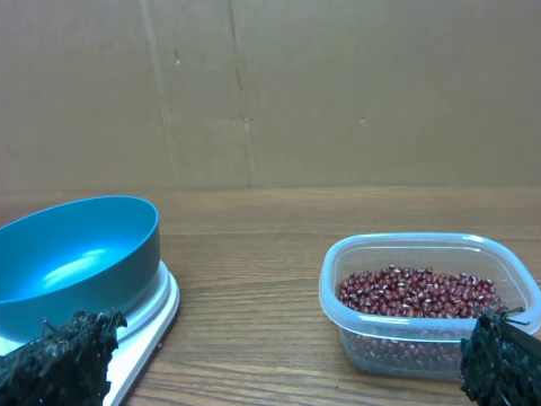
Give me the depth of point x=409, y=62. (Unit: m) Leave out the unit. 0.517
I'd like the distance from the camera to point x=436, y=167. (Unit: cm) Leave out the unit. 57.1
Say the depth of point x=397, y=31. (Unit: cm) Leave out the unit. 50.3
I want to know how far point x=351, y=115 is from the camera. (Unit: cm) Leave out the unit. 56.6
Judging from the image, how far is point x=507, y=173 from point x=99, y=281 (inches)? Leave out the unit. 22.9
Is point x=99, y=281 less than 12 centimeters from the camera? Nope
